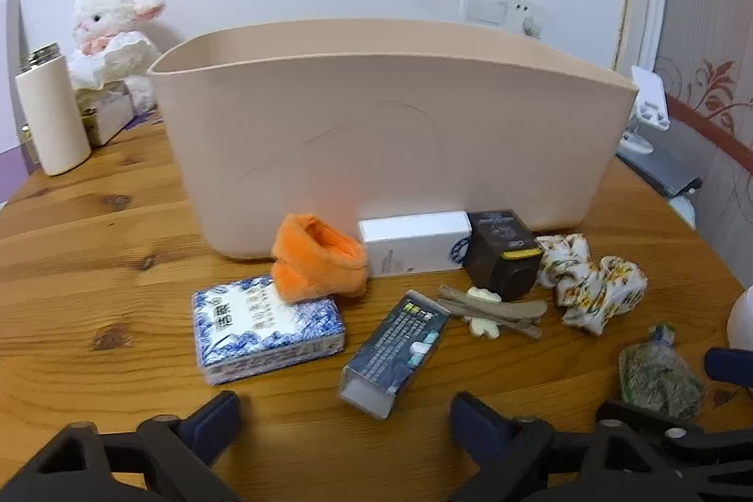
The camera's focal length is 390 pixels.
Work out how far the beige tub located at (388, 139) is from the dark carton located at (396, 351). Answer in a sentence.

The distance of the beige tub from the dark carton is about 0.10 m.

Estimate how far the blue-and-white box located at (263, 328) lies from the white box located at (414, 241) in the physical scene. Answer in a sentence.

The white box located at (414, 241) and the blue-and-white box located at (263, 328) sit about 0.09 m from each other.

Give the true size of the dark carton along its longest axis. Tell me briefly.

The length of the dark carton is about 0.06 m.

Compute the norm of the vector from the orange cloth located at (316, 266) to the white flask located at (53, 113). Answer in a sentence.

The orange cloth and the white flask sit about 0.39 m from each other.

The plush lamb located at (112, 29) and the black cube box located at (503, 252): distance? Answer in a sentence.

The distance separating the plush lamb and the black cube box located at (503, 252) is roughly 0.59 m.

